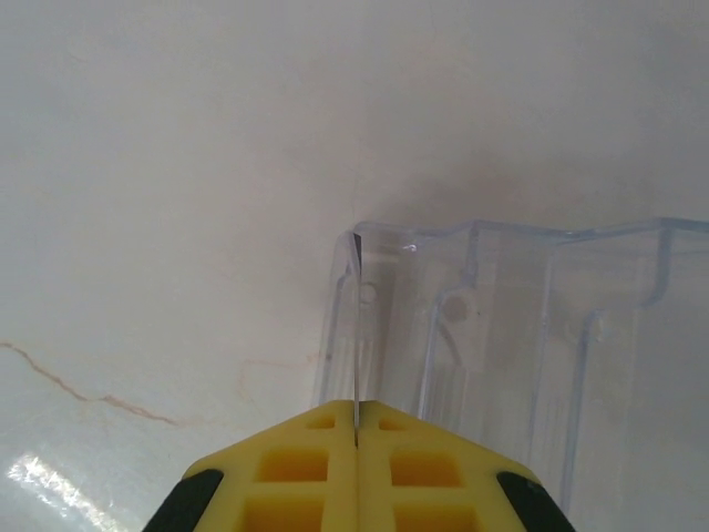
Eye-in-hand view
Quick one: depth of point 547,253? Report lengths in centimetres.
14.1 centimetres
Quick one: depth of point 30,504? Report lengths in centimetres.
13.6 centimetres
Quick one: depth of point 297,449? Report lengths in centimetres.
7.1 centimetres
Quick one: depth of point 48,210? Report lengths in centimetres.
14.1 centimetres
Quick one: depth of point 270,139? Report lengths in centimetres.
14.3 centimetres
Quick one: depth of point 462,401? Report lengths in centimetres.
13.8 centimetres
